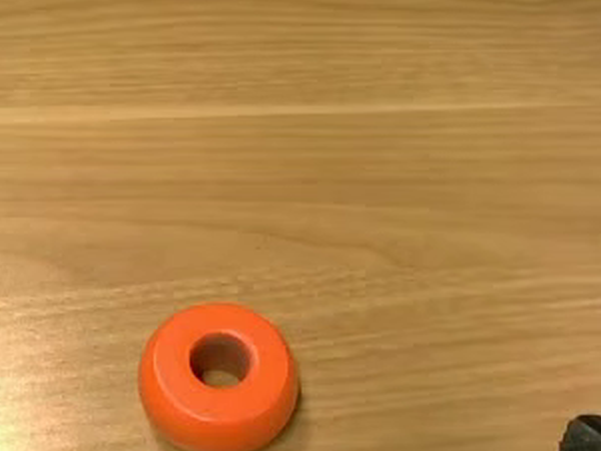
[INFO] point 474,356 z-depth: 246 millimeters.
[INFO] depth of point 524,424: 234 millimeters.
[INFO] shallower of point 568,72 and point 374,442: Point 374,442.
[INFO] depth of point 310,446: 218 millimeters.
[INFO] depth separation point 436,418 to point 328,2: 134 millimeters.
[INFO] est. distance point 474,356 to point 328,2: 188 millimeters.
